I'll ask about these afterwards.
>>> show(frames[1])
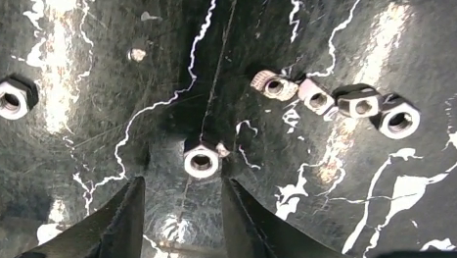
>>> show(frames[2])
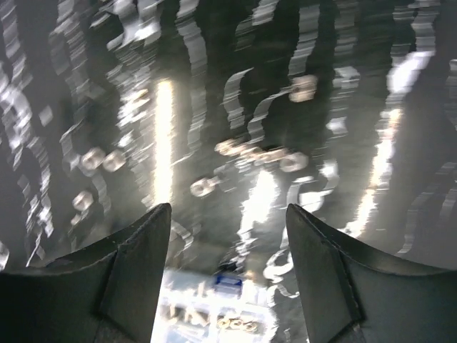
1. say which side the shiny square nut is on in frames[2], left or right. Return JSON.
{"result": "left"}
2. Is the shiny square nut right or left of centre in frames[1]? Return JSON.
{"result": "right"}
